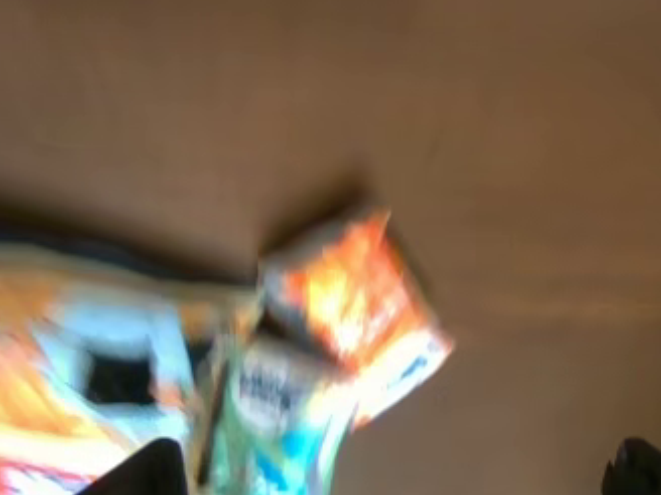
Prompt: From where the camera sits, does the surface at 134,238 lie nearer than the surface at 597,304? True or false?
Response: true

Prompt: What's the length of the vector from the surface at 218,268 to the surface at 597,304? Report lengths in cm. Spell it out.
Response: twenty centimetres

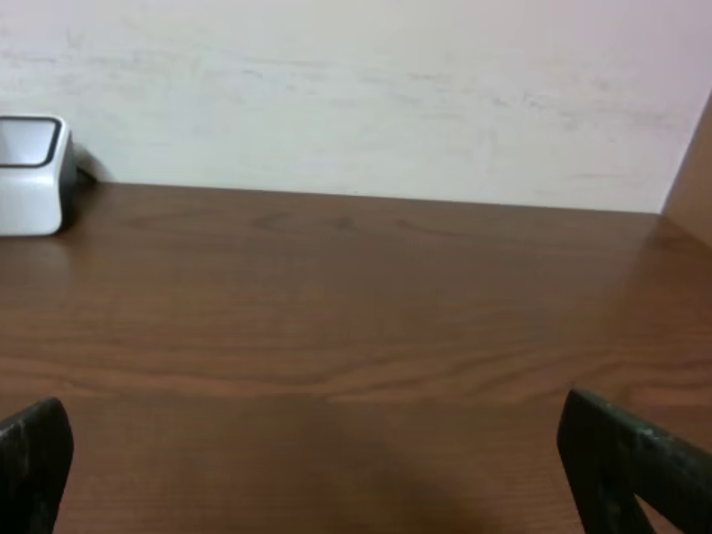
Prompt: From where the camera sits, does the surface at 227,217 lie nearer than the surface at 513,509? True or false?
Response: false

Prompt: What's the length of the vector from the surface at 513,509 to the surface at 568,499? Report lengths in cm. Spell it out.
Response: four centimetres

